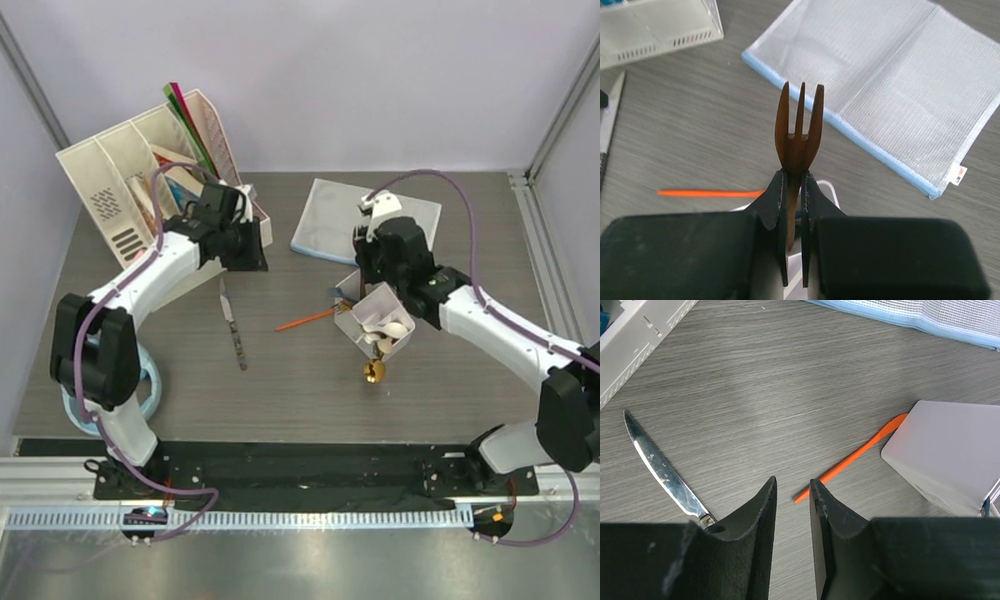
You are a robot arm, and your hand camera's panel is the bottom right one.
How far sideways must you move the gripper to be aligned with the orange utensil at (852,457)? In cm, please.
right 6.7 cm
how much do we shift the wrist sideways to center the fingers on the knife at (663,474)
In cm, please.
left 12.4 cm
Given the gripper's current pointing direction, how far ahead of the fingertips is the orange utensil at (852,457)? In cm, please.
10.2 cm
